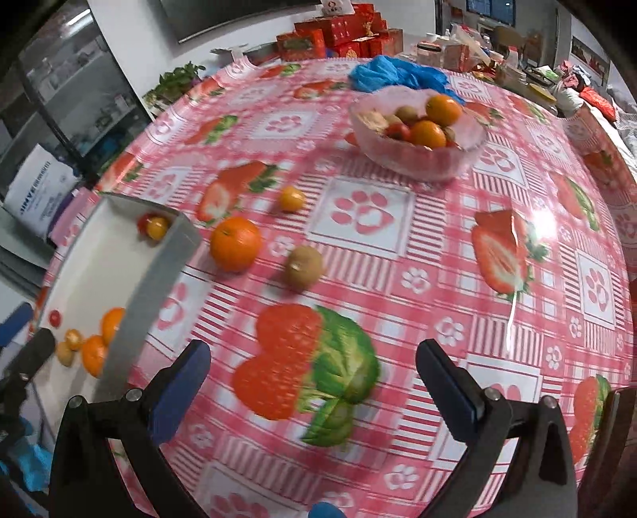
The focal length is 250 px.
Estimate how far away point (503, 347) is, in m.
0.118
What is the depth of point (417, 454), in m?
0.103
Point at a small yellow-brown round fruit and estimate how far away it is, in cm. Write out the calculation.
Pixel: (290, 198)
Edges: (280, 193), (302, 207)
Apparent size = √((302 - 280)² + (207 - 193)²) = 26 px
Actual size ≈ 2.1 cm
Distance from the camera = focal length · actual size / apparent size = 250 · 2.1 / 26 = 20.2 cm
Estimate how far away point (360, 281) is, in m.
0.159
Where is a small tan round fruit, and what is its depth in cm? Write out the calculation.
Pixel: (303, 265)
Edges: (303, 246), (303, 290)
Apparent size = 290 - 246 = 44 px
Actual size ≈ 2.7 cm
Distance from the camera = focal length · actual size / apparent size = 250 · 2.7 / 44 = 15.3 cm
